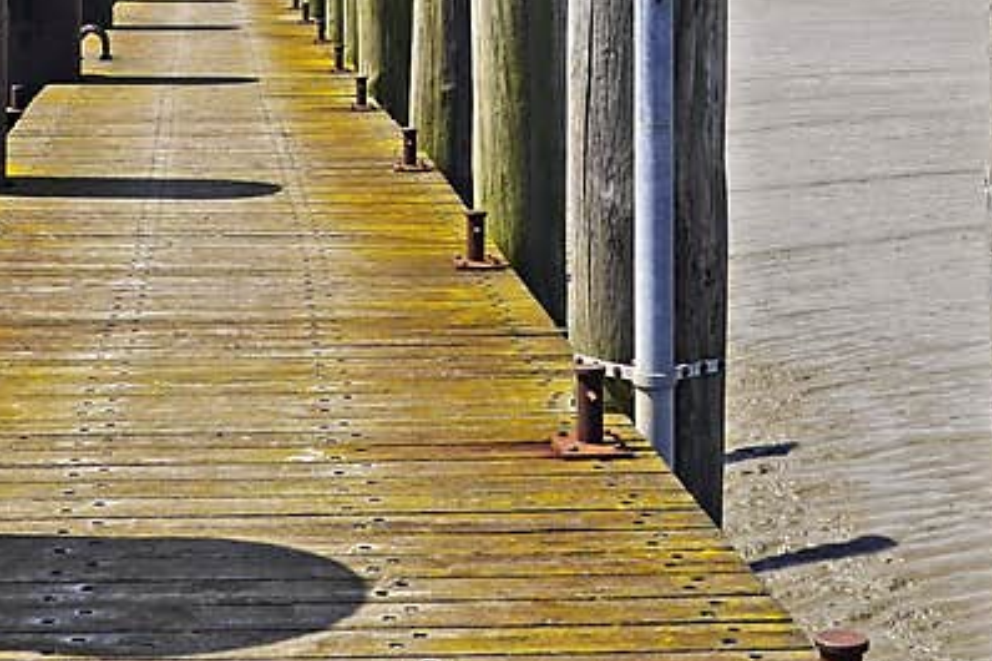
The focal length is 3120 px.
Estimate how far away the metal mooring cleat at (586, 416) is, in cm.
711.7
